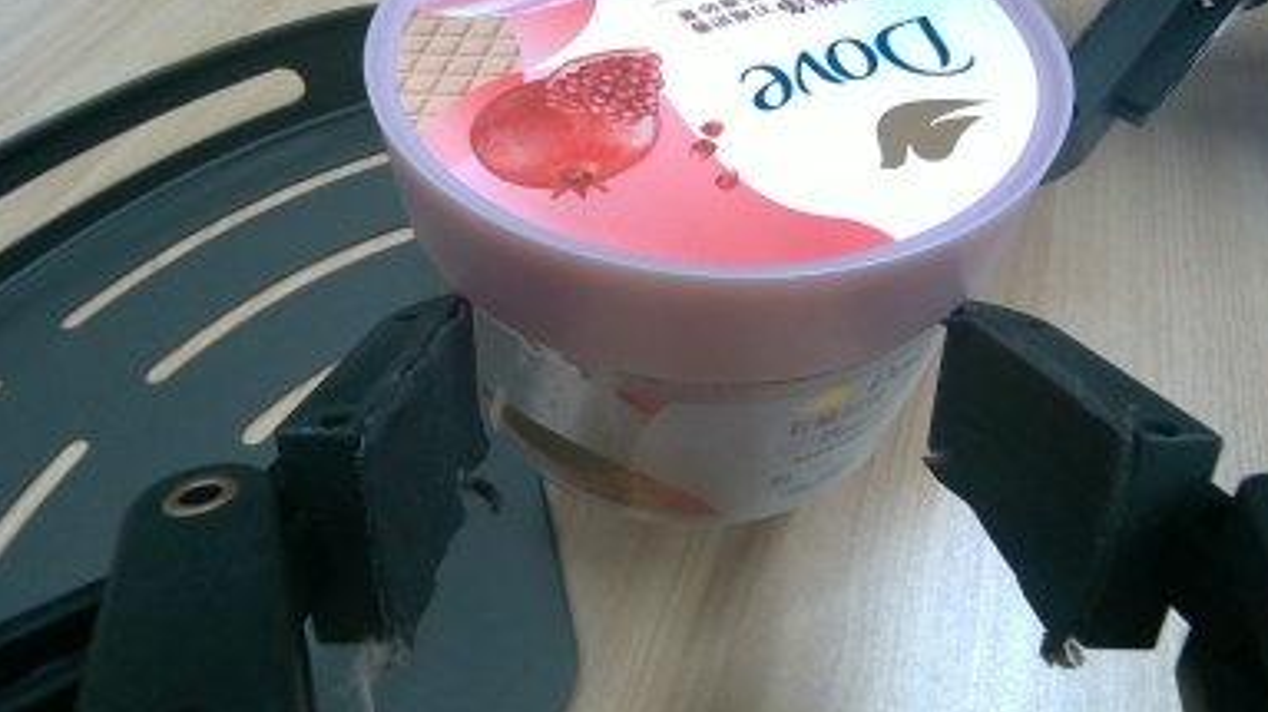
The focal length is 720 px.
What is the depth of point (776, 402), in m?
0.084
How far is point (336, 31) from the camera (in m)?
0.239
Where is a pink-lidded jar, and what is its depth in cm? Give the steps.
Position in the image: (723, 160)
Edges: (415, 221), (1014, 221)
Size in the image = 1014 - 415 = 599 px
Actual size ≈ 6.7 cm
Depth = focal length · actual size / size in the image = 720 · 6.7 / 599 = 8.1 cm
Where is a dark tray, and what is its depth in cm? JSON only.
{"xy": [77, 432], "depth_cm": 19.4}
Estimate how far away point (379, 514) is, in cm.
6.9
